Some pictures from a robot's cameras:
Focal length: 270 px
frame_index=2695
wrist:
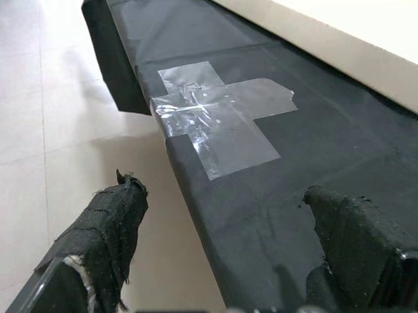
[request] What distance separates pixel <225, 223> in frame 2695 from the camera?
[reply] ~15.4 centimetres
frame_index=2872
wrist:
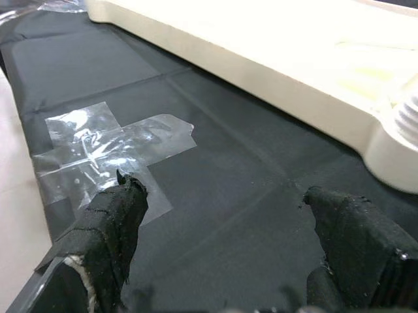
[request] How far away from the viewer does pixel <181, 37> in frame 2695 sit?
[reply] ~32.1 centimetres
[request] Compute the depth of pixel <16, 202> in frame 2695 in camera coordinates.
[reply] ~93.1 centimetres
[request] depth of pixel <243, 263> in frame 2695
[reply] ~13.8 centimetres
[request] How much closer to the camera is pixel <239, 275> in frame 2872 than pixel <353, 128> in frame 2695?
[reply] 7.4 centimetres
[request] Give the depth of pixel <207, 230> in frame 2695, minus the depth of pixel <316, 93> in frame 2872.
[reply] -6.5 centimetres
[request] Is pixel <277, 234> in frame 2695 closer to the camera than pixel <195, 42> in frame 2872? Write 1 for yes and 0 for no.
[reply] 1
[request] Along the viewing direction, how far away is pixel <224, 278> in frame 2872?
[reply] ~14.3 centimetres
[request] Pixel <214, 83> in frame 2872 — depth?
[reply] ~29.2 centimetres
